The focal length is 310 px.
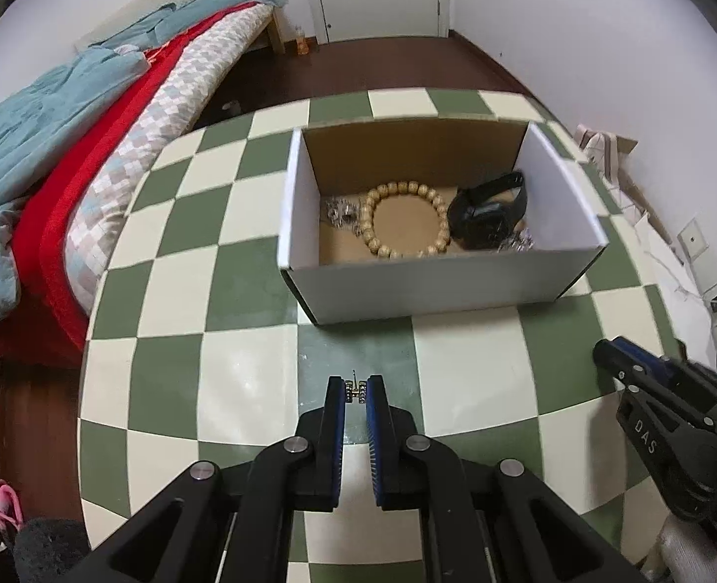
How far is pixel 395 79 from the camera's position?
1215mm

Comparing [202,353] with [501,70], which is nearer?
[202,353]

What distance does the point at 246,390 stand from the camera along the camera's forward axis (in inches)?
7.30

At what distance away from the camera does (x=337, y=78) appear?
4.170ft

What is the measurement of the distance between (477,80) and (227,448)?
1718mm

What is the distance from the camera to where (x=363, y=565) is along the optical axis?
0.127 meters

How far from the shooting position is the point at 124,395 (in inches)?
7.39

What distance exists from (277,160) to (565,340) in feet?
1.011

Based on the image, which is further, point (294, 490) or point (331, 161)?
point (331, 161)

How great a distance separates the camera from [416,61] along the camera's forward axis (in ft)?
4.367

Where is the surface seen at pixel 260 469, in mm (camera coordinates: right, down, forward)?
(-23, 41, 60)

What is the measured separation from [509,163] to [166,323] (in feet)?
1.040

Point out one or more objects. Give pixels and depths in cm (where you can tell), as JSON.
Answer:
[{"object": "green-and-cream checked table", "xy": [475, 360], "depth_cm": 18.2}, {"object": "small silver earring", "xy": [355, 394]}, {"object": "white cardboard box", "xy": [439, 286], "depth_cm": 16.3}, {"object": "bed", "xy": [78, 132]}, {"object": "black watch band", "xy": [488, 211]}, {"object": "wooden bead bracelet", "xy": [402, 189]}]

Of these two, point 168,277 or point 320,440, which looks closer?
point 320,440

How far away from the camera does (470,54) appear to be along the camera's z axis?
1395mm

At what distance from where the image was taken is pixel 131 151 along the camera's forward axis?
1.178 ft

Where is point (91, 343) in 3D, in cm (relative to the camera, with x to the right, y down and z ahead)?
(-26.6, 4.8, 21.3)

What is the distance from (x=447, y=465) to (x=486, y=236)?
0.178 meters
